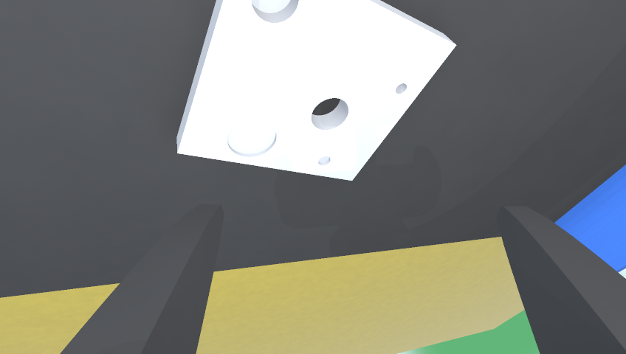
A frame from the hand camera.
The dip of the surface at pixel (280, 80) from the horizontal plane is 0°.
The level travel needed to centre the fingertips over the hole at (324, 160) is 0.11 metres.
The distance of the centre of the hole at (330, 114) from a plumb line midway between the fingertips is 0.06 metres.
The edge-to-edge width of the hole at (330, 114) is 0.03 metres.
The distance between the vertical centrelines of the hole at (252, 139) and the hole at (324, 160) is 0.07 metres.
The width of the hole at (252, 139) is 0.03 metres.
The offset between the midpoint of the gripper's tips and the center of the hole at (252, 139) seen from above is 0.07 metres.
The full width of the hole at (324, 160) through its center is 0.01 metres.
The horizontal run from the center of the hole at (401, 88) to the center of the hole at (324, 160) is 0.08 metres.
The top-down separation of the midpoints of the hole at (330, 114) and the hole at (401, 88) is 0.05 metres.
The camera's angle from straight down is 50°.
